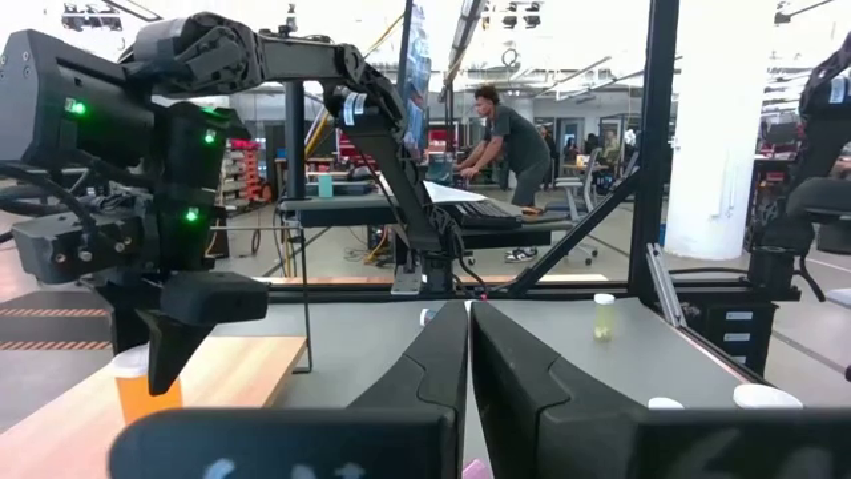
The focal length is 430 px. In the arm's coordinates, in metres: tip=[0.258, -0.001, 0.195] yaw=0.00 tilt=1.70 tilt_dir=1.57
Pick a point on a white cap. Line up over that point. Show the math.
White cap: pixel (128, 365)
Going straight down, the gripper lands: below the image
Gap right in the image ~ -0.230 m
Gap up in the image ~ 0.181 m
Image right, in the arm's axes = (cos(yaw), sin(yaw)) = (cos(0.00), sin(0.00)) = (1.000, 0.000)
Image up, in the arm's axes = (-sin(yaw), cos(yaw)) = (0.000, 1.000)
Move = gap right * image right + gap up * image up = -0.230 * (1.000, 0.000) + 0.181 * (0.000, 1.000) = (-0.230, 0.181) m
Goal = tip + move = (0.258, -0.001) + (-0.230, 0.181) = (0.028, 0.180) m
Distance to move = sqrt((-0.230)**2 + 0.181**2) = 0.293 m
Lined up already (within 0.02 m)? 0.293 >= 0.02, so no
